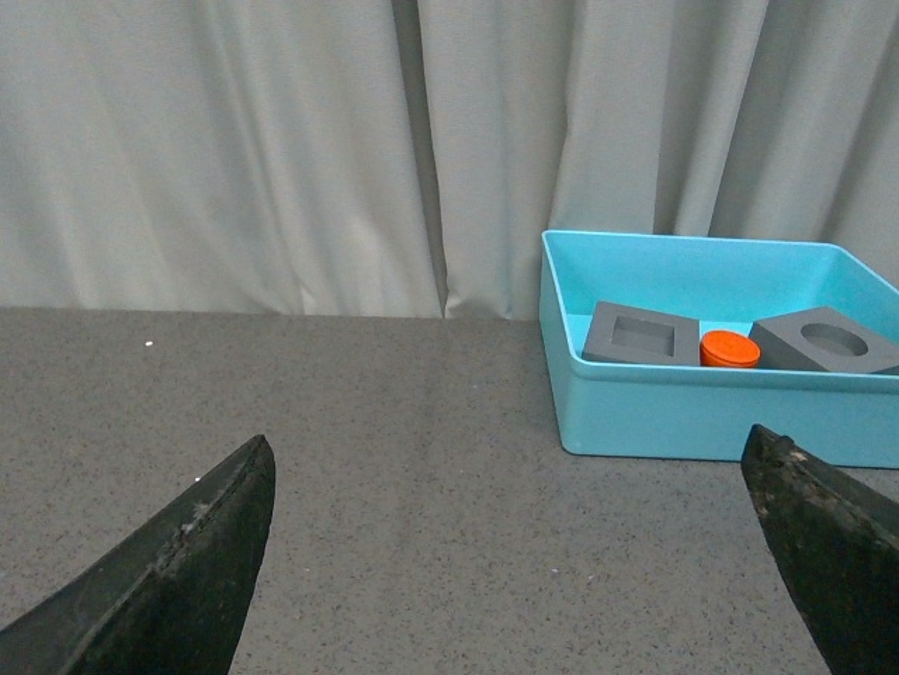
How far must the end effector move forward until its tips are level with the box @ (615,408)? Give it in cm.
That'd be 26.9 centimeters.
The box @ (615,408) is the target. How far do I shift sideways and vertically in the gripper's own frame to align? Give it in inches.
Move the gripper 4.7 inches to the right and 7.4 inches down.
